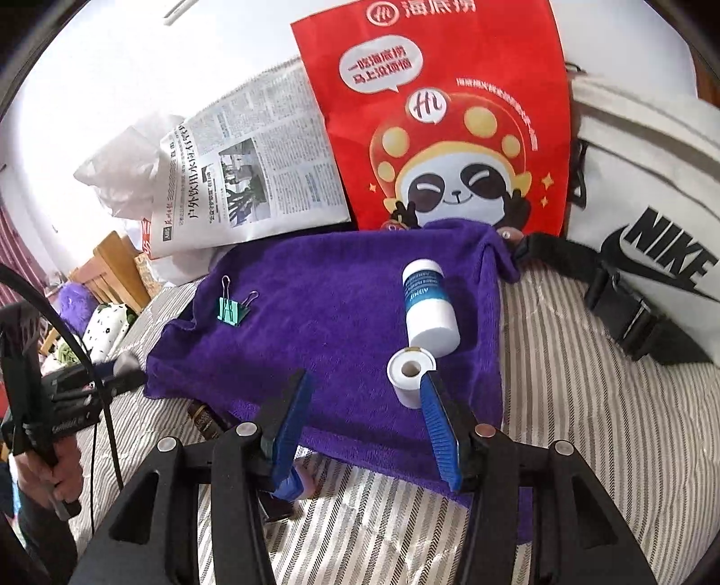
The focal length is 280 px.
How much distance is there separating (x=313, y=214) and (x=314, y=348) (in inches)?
6.09

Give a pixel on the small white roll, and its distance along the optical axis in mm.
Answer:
(411,376), 161 mm

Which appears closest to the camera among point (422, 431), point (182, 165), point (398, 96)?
point (422, 431)

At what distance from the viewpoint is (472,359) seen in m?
0.182

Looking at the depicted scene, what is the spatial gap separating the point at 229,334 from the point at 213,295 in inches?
2.76

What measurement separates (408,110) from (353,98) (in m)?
0.051

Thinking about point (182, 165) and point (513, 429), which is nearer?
point (513, 429)

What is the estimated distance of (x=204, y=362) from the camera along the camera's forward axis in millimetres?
253

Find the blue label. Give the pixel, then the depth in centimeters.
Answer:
(425, 287), 19.7 centimeters

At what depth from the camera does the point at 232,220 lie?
30.5 centimetres

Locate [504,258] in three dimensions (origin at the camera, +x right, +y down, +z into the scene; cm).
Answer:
(11.9, -4.1, 21.3)

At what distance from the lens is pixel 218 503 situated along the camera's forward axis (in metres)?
0.045

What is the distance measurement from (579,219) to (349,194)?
237 millimetres

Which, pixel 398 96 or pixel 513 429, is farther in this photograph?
pixel 398 96

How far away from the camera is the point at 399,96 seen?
0.607ft

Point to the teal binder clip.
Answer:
(232,308)

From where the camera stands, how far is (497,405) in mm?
130

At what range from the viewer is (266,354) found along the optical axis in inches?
9.42

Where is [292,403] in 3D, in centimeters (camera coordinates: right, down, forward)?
(-2.6, 3.4, 9.0)

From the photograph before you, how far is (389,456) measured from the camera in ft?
0.400
